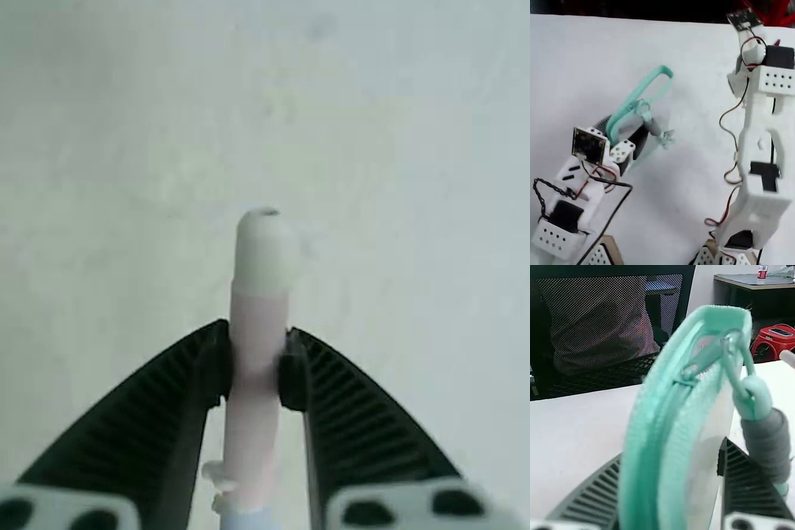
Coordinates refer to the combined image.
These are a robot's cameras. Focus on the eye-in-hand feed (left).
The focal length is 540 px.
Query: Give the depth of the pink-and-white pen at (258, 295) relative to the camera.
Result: It's roughly 13.2 centimetres from the lens.
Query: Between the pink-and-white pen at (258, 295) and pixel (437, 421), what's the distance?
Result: I get 20.4 centimetres.
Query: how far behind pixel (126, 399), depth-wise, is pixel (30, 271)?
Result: That's about 14.2 centimetres.
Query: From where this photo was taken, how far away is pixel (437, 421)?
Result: Close to 29.7 centimetres.
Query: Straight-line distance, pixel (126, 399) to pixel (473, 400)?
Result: My estimate is 24.1 centimetres.
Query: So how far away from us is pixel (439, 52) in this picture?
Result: Estimated at 26.4 centimetres.
